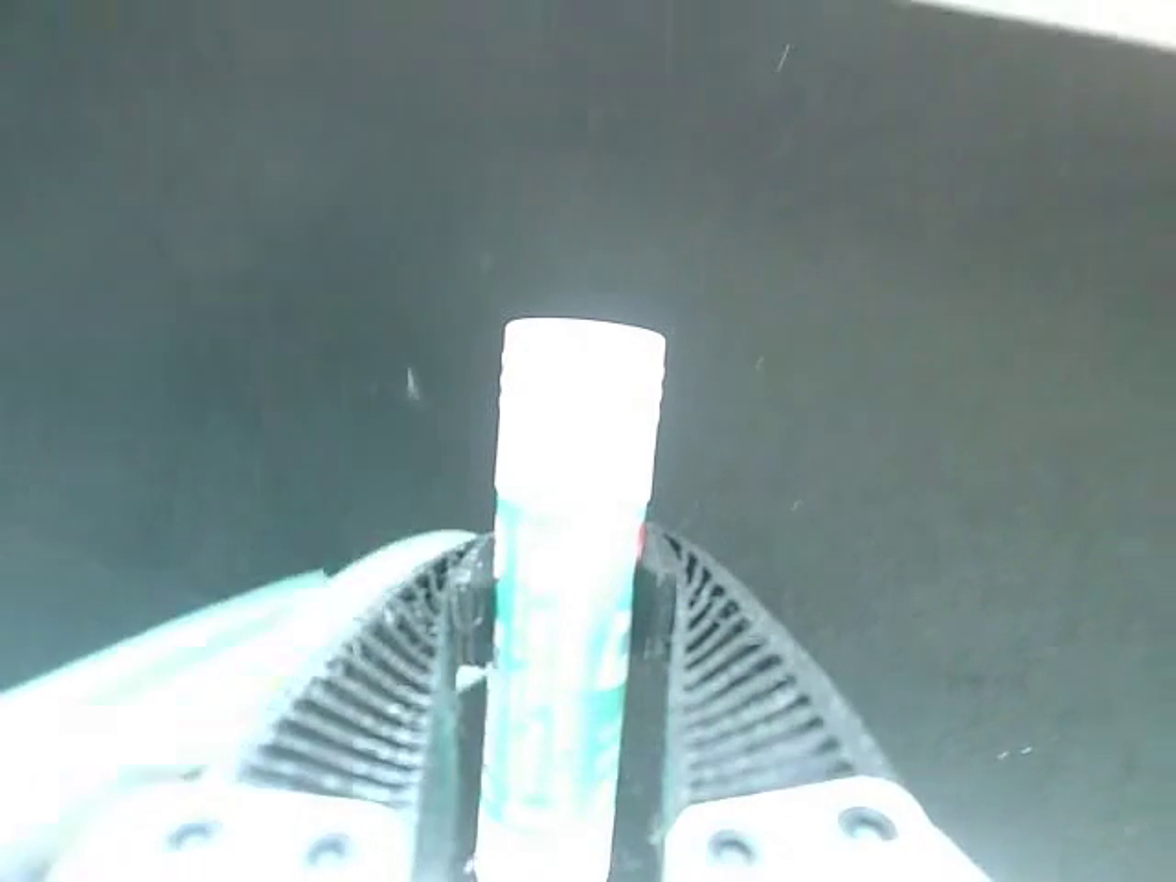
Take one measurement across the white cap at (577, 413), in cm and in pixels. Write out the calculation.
True size ≈ 2.4 cm
Endpoints: (501, 409), (658, 419)
Apparent size = √((658 - 501)² + (419 - 409)²) = 157 px
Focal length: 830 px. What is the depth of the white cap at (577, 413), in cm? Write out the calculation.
Distance from the camera = focal length · true size / apparent size = 830 · 2.4 / 157 = 12.7 cm
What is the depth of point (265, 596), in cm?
31.0
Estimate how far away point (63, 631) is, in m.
0.322
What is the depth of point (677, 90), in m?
0.337
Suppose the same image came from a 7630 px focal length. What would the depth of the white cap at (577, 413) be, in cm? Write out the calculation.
Distance from the camera = focal length · true size / apparent size = 7630 · 2.4 / 157 = 116.6 cm
